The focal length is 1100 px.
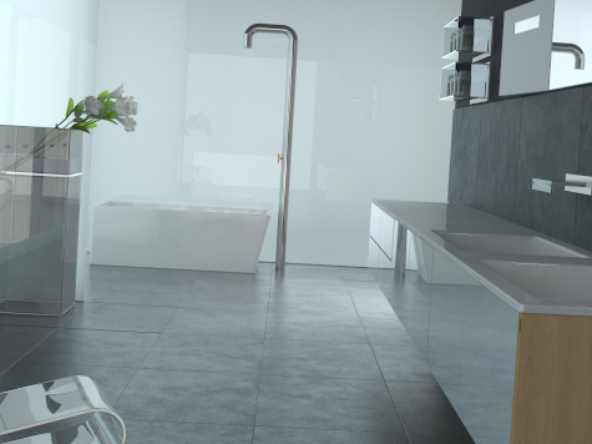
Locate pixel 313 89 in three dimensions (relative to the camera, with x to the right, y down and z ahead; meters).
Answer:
(0.21, -1.61, 13.35)

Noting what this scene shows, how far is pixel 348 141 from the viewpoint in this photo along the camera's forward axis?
43.9 feet

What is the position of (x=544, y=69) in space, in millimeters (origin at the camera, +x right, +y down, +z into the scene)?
(1372, -845, 6047)

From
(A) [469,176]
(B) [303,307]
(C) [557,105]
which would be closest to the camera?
(C) [557,105]

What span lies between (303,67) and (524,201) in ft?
23.4

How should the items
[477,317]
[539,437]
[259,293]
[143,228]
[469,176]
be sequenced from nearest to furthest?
1. [539,437]
2. [477,317]
3. [469,176]
4. [259,293]
5. [143,228]

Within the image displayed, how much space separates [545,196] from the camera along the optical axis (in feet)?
19.6

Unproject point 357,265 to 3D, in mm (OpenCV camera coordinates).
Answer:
(749, 522, 13508)

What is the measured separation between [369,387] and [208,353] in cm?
133

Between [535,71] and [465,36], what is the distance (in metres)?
1.79

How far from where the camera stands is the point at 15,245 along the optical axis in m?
8.82

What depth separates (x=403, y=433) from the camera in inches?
231

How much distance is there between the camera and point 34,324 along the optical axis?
333 inches

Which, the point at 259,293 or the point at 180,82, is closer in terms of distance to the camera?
the point at 259,293

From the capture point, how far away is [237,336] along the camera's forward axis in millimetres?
8444

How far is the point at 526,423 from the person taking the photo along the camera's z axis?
3.20 meters

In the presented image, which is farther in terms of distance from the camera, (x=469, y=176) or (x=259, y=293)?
(x=259, y=293)

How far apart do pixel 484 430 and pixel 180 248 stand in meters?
8.89

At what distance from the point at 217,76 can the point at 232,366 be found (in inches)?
259

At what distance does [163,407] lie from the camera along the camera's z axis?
616cm

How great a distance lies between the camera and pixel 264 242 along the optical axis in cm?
1348

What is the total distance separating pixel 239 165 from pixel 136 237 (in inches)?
70.3

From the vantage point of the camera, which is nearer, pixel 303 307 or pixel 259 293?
pixel 303 307
